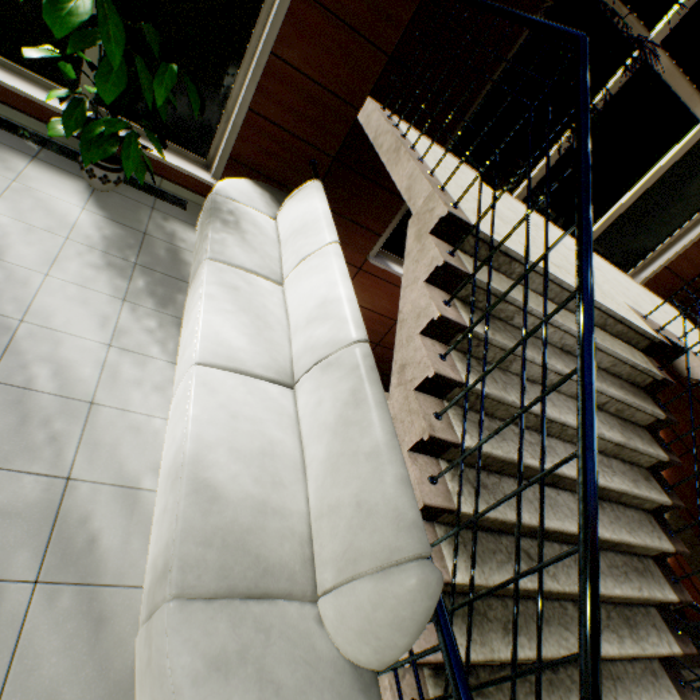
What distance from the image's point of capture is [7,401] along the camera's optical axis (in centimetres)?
215

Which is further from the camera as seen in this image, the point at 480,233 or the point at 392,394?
the point at 480,233

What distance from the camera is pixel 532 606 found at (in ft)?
8.19

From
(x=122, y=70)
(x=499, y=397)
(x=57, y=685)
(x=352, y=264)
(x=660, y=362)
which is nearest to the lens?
(x=57, y=685)

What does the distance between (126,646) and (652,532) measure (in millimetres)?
3532

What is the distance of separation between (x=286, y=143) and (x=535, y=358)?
3.31 meters

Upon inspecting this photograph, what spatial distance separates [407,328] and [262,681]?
74.1 inches

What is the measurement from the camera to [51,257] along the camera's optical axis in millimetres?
3026

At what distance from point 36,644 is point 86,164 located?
3.52 meters

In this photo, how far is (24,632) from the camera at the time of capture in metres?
1.56

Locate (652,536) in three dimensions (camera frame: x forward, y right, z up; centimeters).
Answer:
(319, 220, -137)

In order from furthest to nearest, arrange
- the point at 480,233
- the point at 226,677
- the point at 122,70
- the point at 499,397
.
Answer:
the point at 122,70 → the point at 480,233 → the point at 499,397 → the point at 226,677

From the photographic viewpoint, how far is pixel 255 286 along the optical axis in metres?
3.05

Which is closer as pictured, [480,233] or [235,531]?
[235,531]

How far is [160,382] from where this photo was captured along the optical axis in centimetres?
279

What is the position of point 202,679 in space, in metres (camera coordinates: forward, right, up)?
(1.29, -0.48, -1.06)

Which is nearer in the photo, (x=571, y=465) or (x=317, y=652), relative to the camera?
(x=317, y=652)

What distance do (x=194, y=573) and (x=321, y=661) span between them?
578mm

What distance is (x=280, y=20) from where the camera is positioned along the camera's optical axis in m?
3.85

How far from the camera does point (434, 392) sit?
2457 millimetres

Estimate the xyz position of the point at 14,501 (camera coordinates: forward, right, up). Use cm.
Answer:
(185, -155, -70)

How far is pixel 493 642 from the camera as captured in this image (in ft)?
7.06

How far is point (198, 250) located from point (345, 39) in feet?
7.84
